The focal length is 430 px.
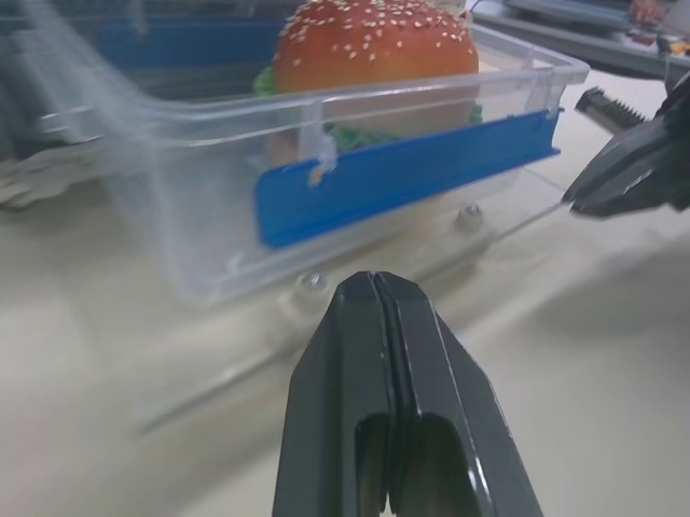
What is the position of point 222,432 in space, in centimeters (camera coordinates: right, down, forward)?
(-4.0, 5.6, 13.7)

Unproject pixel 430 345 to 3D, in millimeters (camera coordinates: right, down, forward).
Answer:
(14, 14, 68)

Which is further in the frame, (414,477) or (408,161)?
(408,161)

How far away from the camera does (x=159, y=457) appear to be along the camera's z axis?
12.9cm

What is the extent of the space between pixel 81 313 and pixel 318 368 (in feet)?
0.456

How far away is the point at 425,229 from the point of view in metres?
0.235

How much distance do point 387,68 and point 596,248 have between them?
0.550 ft

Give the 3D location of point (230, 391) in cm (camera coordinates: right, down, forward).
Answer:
(-4.0, 4.6, 14.8)

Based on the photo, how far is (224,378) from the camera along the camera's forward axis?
151 millimetres

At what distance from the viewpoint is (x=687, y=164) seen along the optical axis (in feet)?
0.540

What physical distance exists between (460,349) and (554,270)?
0.598ft

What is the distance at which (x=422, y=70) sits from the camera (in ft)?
0.561

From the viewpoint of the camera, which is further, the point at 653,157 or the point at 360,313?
the point at 653,157

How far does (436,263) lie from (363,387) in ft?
0.528

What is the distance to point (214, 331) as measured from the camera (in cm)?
16.4

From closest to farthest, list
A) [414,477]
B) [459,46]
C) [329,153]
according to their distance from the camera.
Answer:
1. [414,477]
2. [329,153]
3. [459,46]

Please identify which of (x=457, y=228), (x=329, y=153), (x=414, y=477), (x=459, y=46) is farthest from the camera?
(x=457, y=228)

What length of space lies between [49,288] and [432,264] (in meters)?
0.171

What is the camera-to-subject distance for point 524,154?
0.645 ft

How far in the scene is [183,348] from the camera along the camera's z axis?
0.158 meters

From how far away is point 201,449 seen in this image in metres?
0.132

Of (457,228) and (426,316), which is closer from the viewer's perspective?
(426,316)

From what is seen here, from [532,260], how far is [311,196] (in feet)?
0.478
